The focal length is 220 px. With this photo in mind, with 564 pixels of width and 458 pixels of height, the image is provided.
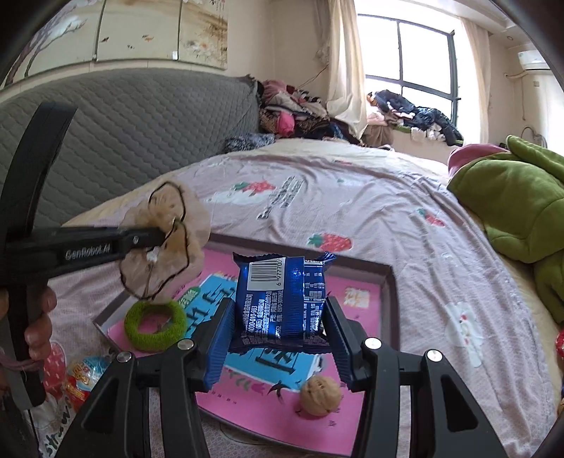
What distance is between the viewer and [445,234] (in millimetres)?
354

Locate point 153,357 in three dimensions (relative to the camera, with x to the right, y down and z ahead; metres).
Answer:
(-0.052, 0.045, 0.069)

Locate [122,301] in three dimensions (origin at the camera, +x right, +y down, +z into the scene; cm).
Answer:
(-19.7, 6.9, 21.3)

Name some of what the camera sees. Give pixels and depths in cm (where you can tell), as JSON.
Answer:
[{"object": "blue snack packet", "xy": [280, 299], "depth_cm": 11.5}, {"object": "box", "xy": [391, 299], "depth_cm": 21.9}, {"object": "walnut", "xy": [321, 396], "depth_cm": 12.8}, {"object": "green hair ring", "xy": [155, 326]}]

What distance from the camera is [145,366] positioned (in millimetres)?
63

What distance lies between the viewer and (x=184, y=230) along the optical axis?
17.9 cm

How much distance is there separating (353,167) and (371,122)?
6.203 feet

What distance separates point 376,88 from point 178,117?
283.3cm

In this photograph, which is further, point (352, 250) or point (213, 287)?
point (352, 250)

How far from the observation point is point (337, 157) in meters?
0.964

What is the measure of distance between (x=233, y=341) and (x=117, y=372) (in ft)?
0.225

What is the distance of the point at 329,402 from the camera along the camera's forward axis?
0.124 m

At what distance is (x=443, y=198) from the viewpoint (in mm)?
468

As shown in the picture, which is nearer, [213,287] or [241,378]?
[241,378]

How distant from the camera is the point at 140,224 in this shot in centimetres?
16.5

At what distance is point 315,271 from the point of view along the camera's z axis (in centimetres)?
12.4

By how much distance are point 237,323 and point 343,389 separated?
12.1 centimetres

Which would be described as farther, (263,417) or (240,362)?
(240,362)
